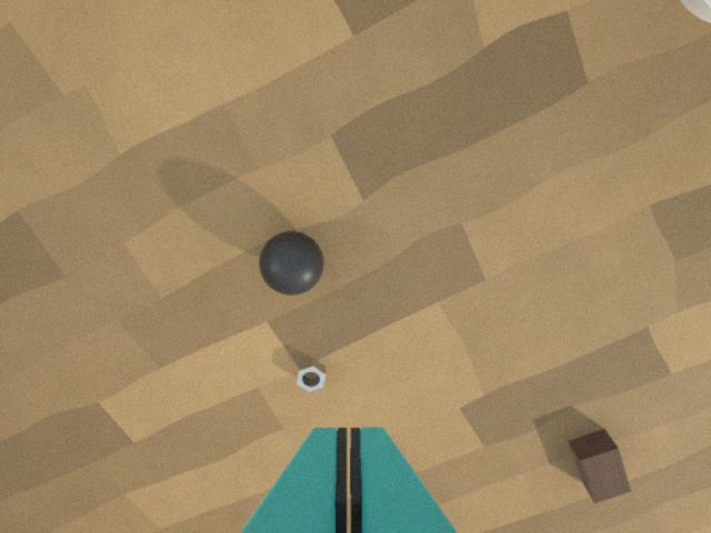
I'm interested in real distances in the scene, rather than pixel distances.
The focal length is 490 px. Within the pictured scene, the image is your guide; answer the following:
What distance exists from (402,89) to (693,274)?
0.774 ft

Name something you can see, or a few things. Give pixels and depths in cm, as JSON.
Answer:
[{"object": "nut", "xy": [308, 381], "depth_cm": 35.6}, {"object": "ball", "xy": [291, 263], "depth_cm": 28.4}, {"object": "block", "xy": [600, 465], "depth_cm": 37.1}]

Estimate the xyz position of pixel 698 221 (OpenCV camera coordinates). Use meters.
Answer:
(0.224, -0.029, 0.320)

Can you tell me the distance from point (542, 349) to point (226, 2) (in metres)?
0.302

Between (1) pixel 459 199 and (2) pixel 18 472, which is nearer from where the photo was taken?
(1) pixel 459 199

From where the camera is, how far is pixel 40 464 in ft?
1.267

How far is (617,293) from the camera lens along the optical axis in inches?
13.35

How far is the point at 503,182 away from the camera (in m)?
0.307

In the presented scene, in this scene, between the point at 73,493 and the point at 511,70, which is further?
the point at 73,493

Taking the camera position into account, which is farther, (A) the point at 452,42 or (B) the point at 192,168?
(B) the point at 192,168

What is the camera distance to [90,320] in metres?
0.338

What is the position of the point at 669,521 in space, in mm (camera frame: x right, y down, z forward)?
(272, 221, 426)

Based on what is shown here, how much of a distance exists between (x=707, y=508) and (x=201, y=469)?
427 millimetres

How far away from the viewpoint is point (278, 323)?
34.2cm

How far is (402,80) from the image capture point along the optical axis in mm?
283

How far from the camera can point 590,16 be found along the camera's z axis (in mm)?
272

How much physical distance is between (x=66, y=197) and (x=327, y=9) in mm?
195

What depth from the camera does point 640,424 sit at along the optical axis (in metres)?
0.384
